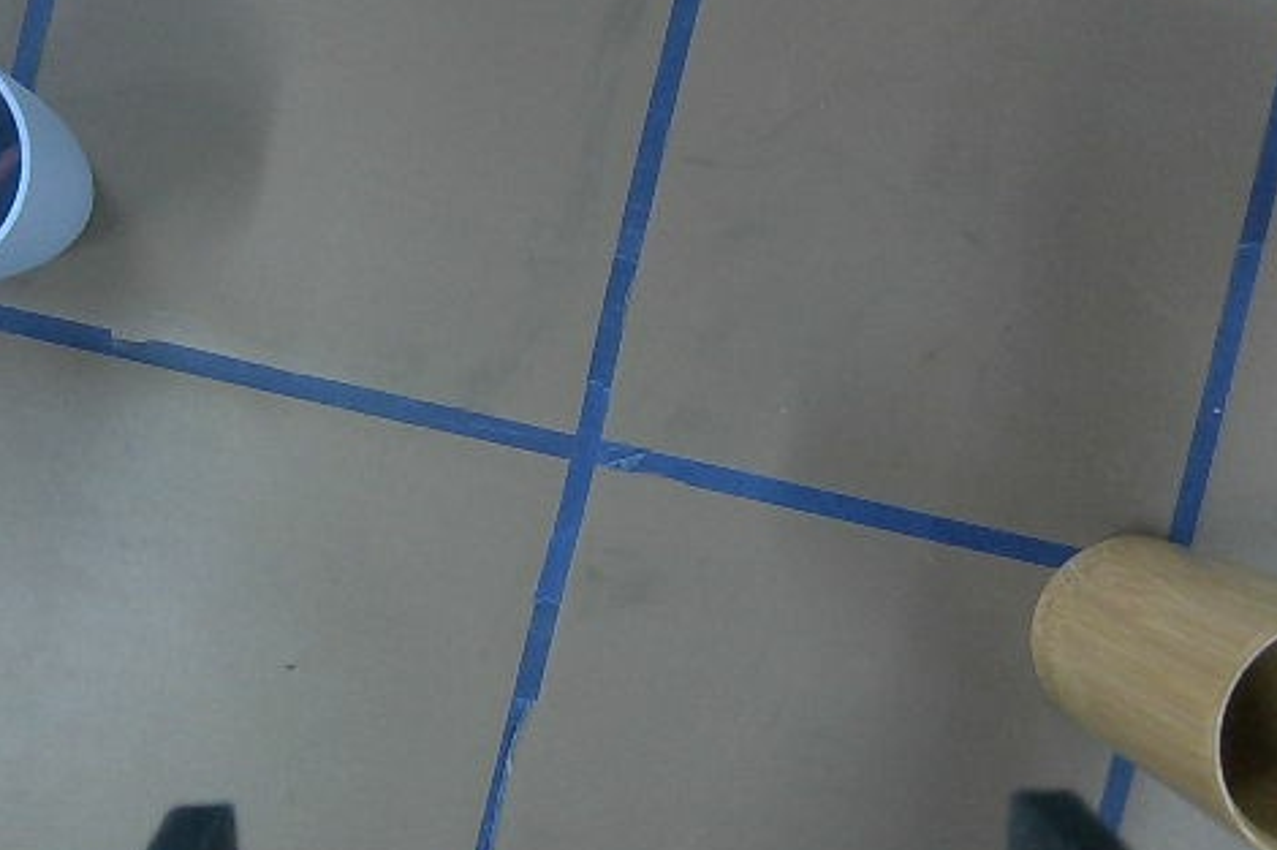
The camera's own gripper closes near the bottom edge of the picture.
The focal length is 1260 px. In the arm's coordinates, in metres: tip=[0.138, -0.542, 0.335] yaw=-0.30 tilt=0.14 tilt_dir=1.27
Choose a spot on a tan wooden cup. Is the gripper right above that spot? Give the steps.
Tan wooden cup: pixel (1232, 680)
Where the gripper would land: (557, 538)
Gap right in the image ≈ 0.197 m
Gap up in the image ≈ -0.033 m
Image right, in the arm's axes = (cos(yaw), sin(yaw)) = (cos(-0.30), sin(-0.30)) = (0.955, -0.296)
Image up, in the arm's axes = (-sin(yaw), cos(yaw)) = (0.296, 0.955)
Move = gap right * image right + gap up * image up = 0.197 * (0.955, -0.296) + (-0.033) * (0.296, 0.955) = (0.178, -0.090) m
New position = tip + move = (0.138, -0.542) + (0.178, -0.090) = (0.316, -0.632) m
Distance to move = sqrt(0.178^2 + (-0.090)^2) = 0.199 m
Lined up (within 0.02 m)? 0.199 >= 0.02, so no
